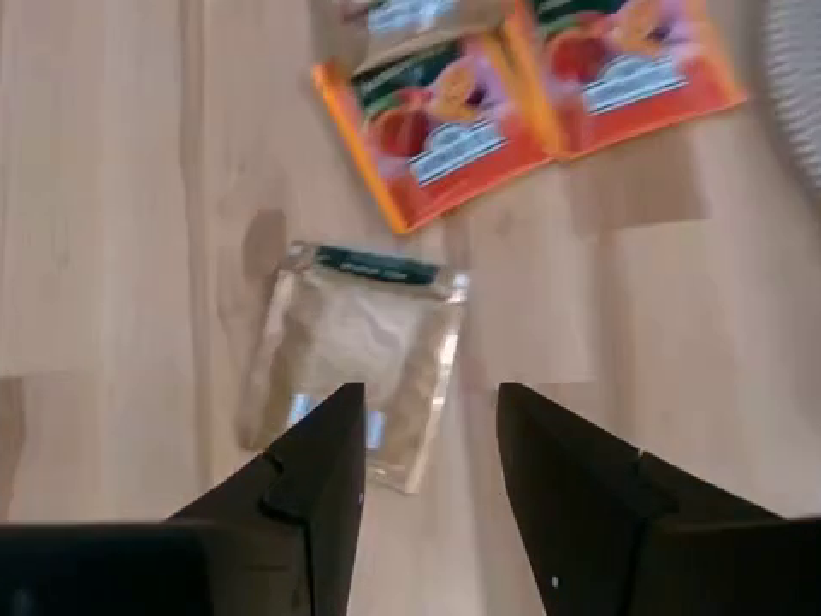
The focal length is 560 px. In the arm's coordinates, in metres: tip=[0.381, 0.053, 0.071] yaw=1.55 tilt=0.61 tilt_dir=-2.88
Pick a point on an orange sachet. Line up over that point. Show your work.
Orange sachet: at (620, 59)
Going straight down, the gripper lands at: (466, 415)
Offset right in the picture ~ 0.056 m
Offset up in the picture ~ 0.121 m
Picture right, in the arm's axes = (cos(yaw), sin(yaw)) = (cos(1.55), sin(1.55)) = (0.021, 1.000)
Picture up, in the arm's axes = (-sin(yaw), cos(yaw)) = (-1.000, 0.021)
Move = offset right * picture right + offset up * picture up = 0.056 * (0.021, 1.000) + 0.121 * (-1.000, 0.021) = (-0.120, 0.059) m
Target = tip + move = (0.381, 0.053) + (-0.120, 0.059) = (0.261, 0.112) m
Distance to move = sqrt((-0.120)**2 + 0.059**2) = 0.134 m
Lined up before the move (within 0.02 m)? 0.134 >= 0.02, so no
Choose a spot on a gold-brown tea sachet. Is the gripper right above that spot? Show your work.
Gold-brown tea sachet: at (365, 310)
Going straight down, the gripper lands at: (466, 415)
Offset right in the picture ~ -0.034 m
Offset up in the picture ~ 0.036 m
Picture right, in the arm's axes = (cos(yaw), sin(yaw)) = (cos(1.55), sin(1.55)) = (0.021, 1.000)
Picture up, in the arm's axes = (-sin(yaw), cos(yaw)) = (-1.000, 0.021)
Move = offset right * picture right + offset up * picture up = -0.034 * (0.021, 1.000) + 0.036 * (-1.000, 0.021) = (-0.037, -0.033) m
Target = tip + move = (0.381, 0.053) + (-0.037, -0.033) = (0.344, 0.020) m
Distance to move = sqrt((-0.037)**2 + (-0.033)**2) = 0.050 m
Lined up (within 0.02 m)? 0.050 >= 0.02, so no
